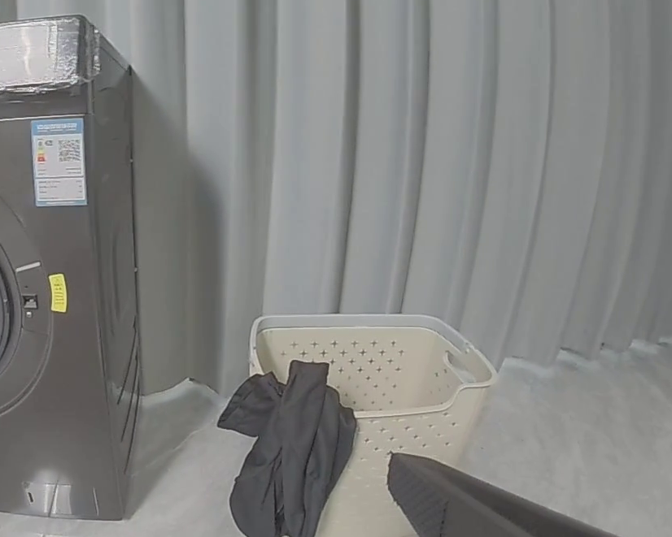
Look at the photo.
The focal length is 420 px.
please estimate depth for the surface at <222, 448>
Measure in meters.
0.931 meters
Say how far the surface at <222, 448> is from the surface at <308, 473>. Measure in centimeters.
44.7 centimeters
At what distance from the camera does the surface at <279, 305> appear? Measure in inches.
43.8 inches
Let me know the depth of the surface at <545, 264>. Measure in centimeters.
133.2 centimeters
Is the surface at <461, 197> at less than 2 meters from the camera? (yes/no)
yes
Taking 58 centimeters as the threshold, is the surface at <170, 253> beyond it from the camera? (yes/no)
yes
